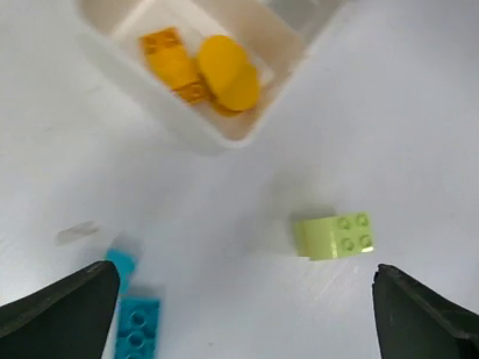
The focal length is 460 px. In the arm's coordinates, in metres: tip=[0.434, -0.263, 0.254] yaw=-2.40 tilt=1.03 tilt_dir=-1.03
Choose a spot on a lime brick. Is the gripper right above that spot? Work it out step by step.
Lime brick: pixel (335, 236)
Where the gripper would land: (154, 275)
Error right in the image ≈ 0.124 m
Error up in the image ≈ 0.030 m
Image right, in the arm's axes = (cos(yaw), sin(yaw)) = (cos(-2.40), sin(-2.40)) = (-0.737, -0.675)
Image up, in the arm's axes = (-sin(yaw), cos(yaw)) = (0.675, -0.737)
Move = error right · image right + error up · image up = 0.124 · (-0.737, -0.675) + 0.030 · (0.675, -0.737) = (-0.071, -0.106) m
Goal = tip + move = (0.434, -0.263) + (-0.071, -0.106) = (0.363, -0.369) m
Length of the move = √((-0.071)² + (-0.106)²) = 0.128 m
Lined up (within 0.02 m)? 0.128 ≥ 0.02, so no
